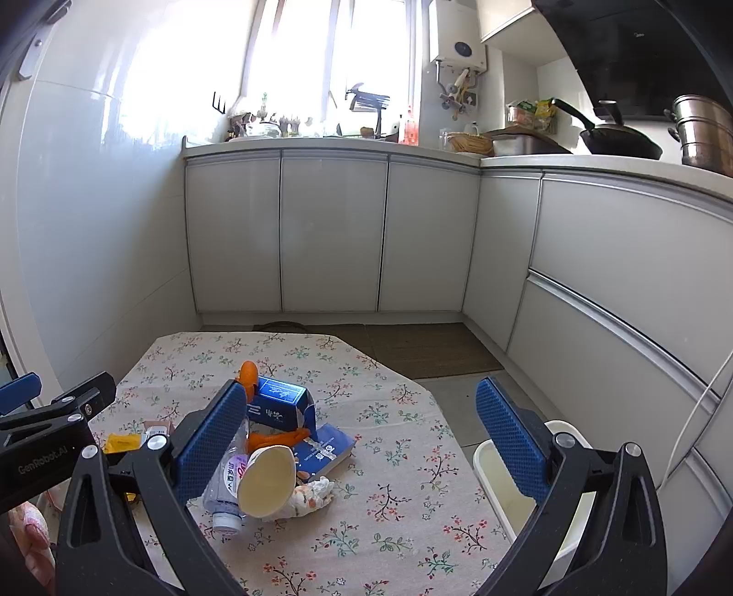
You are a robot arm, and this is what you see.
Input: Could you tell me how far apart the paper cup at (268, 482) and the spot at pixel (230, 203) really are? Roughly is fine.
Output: 99 centimetres.
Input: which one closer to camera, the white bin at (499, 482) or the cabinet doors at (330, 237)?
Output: The white bin.
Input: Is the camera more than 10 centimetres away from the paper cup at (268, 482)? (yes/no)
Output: Yes.
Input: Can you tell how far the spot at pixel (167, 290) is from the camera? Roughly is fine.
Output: 84 centimetres.
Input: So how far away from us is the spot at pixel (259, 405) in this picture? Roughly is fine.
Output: 37 centimetres.
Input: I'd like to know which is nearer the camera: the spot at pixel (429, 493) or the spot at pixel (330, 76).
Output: The spot at pixel (429, 493).
